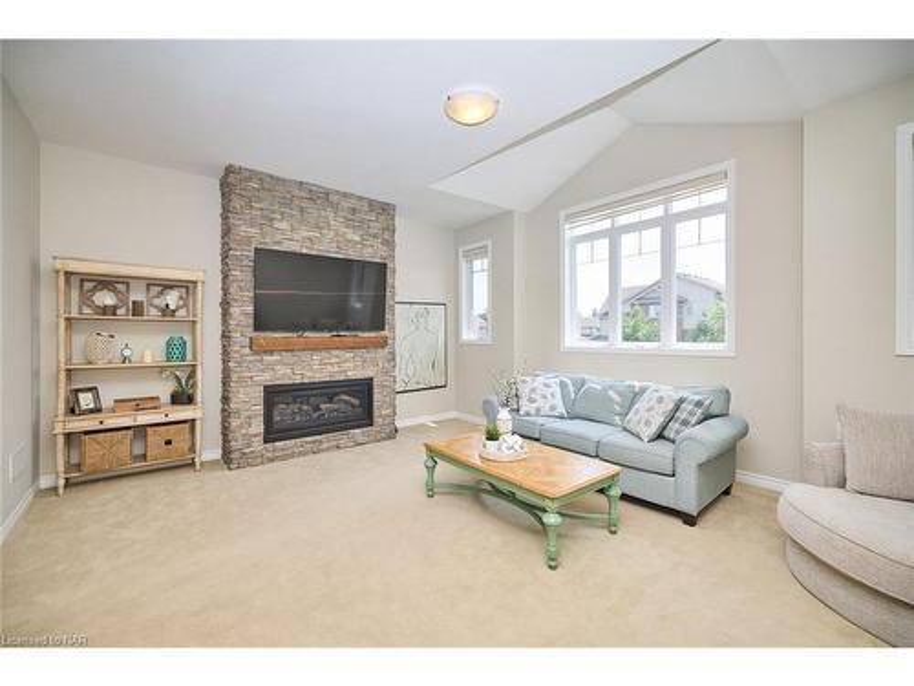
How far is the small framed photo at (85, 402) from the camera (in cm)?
319.9
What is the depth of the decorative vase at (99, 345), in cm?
325.4
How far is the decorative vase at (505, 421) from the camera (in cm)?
288.9
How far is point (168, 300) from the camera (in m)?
3.617
